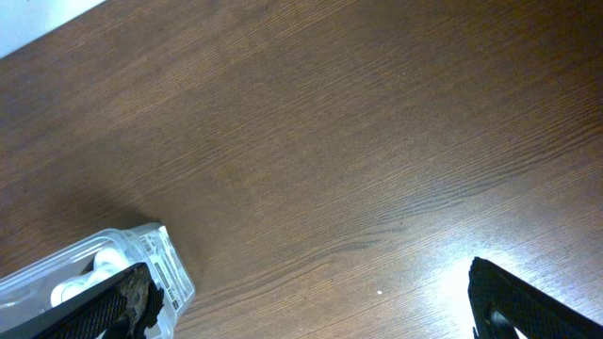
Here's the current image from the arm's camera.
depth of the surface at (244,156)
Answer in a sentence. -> The range from the camera to the surface at (244,156) is 15.0 in.
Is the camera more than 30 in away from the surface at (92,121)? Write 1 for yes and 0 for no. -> 0
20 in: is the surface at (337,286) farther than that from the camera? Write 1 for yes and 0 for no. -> 0
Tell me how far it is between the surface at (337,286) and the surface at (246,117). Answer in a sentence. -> Going straight from the surface at (337,286) to the surface at (246,117) covers 9.4 in.
